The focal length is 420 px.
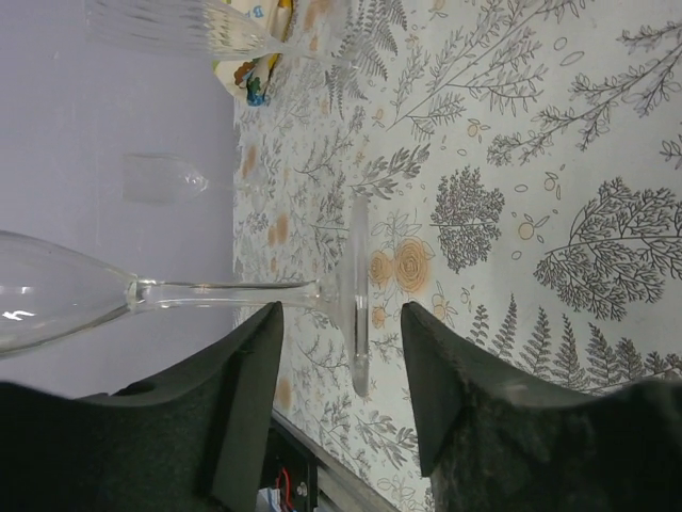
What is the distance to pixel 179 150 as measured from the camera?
75.1cm

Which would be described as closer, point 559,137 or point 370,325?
point 559,137

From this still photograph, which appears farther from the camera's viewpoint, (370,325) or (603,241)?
(370,325)

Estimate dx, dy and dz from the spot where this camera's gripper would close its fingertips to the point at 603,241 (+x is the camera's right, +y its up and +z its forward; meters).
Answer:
(0.114, 0.027, 0.031)

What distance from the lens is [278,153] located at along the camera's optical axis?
54.1 cm

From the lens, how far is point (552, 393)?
7.2 cm

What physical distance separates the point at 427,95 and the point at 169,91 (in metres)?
0.624

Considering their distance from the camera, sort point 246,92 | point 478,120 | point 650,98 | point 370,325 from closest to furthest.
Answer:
point 650,98, point 478,120, point 370,325, point 246,92

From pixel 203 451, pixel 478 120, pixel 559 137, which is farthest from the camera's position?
pixel 478 120

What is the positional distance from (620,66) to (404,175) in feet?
0.498

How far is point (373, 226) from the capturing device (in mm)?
341

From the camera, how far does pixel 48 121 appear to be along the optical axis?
2.152ft

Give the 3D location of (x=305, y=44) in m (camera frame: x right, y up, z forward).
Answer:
(-0.044, 0.244, 0.467)

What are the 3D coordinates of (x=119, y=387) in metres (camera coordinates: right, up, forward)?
(-0.377, -0.213, 0.693)

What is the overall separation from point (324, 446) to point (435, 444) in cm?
35.2

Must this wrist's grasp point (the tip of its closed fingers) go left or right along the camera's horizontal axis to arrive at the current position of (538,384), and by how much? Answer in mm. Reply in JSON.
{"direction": "right", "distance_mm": 38}

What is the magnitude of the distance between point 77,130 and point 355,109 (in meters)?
0.547

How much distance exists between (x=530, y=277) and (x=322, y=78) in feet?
1.036

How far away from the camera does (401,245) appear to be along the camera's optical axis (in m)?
0.308

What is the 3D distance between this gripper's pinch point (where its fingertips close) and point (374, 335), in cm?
19.5

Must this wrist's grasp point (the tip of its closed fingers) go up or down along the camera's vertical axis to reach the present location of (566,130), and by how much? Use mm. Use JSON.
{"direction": "up", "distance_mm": 80}

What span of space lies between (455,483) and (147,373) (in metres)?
0.746

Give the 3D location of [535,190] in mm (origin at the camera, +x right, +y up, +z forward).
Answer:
(97, 36, 210)

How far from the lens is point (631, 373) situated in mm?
170

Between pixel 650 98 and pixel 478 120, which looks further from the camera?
pixel 478 120

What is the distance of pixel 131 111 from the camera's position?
0.715 meters

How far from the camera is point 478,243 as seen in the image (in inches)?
9.56
